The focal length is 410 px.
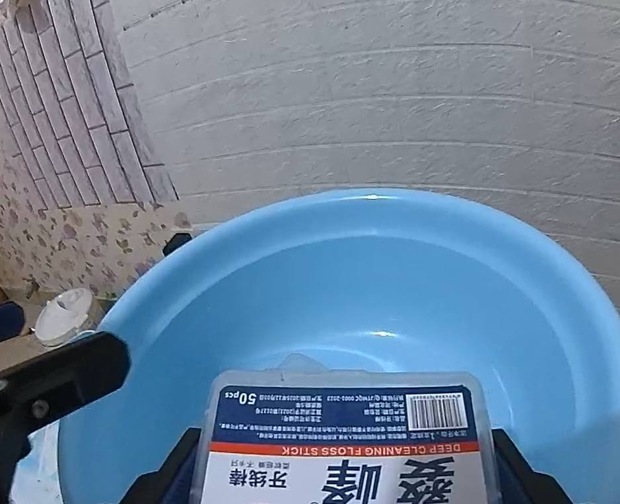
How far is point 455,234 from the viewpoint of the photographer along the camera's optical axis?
8.95 inches

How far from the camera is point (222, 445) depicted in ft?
0.31

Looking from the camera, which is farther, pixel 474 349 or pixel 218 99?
pixel 218 99

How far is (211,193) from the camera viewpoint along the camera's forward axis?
0.83 m

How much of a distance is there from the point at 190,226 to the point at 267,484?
34.71 inches

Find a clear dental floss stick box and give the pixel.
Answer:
[348, 464]

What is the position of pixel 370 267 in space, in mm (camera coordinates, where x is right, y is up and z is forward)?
(39, -10, 260)

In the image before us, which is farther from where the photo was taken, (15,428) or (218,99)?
(218,99)

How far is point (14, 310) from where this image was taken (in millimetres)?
170

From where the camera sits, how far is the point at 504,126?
534 mm

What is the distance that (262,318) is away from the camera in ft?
0.88

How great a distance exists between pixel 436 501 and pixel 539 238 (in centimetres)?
15.4

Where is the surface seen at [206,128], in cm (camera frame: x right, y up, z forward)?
(-19.7, 24.0, 73.2)

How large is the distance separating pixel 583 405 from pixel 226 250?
0.714 ft

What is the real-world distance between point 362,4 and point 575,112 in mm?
340

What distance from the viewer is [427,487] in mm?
81

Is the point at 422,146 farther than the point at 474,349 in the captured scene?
Yes

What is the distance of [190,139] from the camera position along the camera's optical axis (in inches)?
29.95
